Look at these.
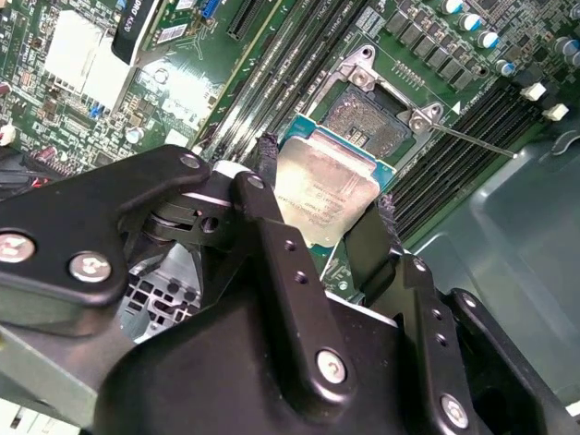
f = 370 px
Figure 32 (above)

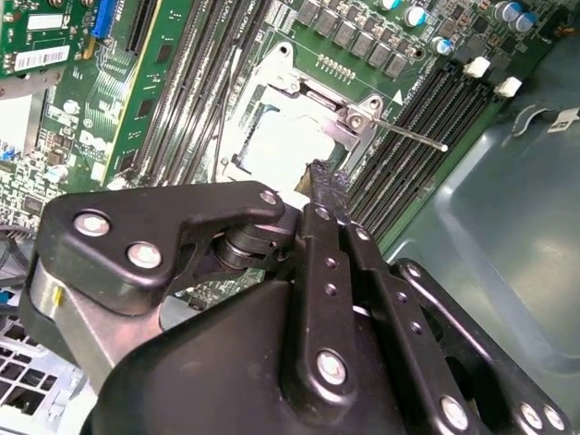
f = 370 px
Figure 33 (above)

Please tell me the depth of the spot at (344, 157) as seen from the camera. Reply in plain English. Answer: It's about 21.2 cm away.
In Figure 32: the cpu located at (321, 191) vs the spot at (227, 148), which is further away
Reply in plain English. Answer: The spot at (227, 148) is farther.
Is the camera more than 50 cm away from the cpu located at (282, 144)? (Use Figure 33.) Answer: no
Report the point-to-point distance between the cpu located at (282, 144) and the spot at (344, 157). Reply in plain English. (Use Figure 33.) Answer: Somewhere around 3.7 cm.
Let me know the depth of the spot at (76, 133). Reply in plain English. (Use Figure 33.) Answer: Depth: 21.3 cm.
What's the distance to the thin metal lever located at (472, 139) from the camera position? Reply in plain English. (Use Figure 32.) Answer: About 23.3 cm from the camera.
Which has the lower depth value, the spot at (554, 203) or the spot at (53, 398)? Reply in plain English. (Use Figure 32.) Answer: The spot at (53, 398), it seems.
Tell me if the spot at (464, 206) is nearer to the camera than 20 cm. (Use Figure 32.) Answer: no
